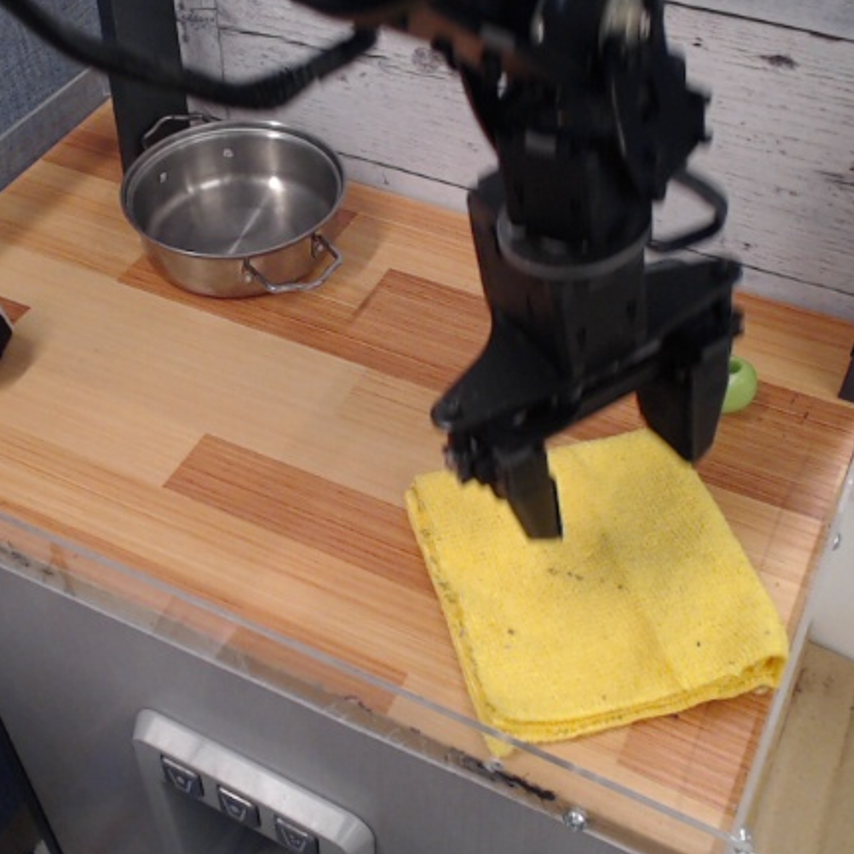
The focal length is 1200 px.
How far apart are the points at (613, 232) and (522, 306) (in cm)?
4.6
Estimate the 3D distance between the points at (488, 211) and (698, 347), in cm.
8.0
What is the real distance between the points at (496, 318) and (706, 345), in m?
0.063
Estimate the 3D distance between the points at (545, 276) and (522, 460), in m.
0.062
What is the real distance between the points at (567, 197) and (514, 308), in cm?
6.0
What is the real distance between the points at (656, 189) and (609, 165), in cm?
1.7
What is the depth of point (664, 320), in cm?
35.1
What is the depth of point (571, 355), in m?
0.336
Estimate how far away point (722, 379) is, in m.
0.371
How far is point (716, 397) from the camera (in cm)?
37.6
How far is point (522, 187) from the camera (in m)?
0.308
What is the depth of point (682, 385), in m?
0.373
